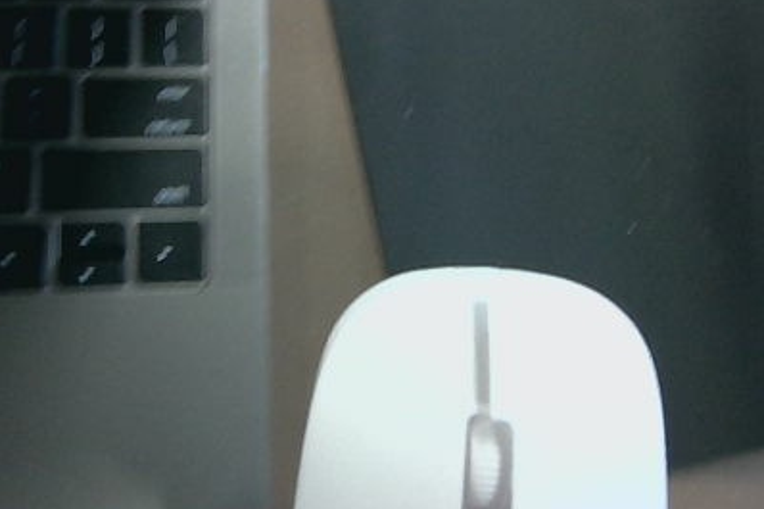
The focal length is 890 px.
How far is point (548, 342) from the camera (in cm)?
13.5
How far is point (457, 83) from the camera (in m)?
0.251
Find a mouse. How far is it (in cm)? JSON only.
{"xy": [480, 488], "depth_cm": 12.4}
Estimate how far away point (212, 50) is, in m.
0.238
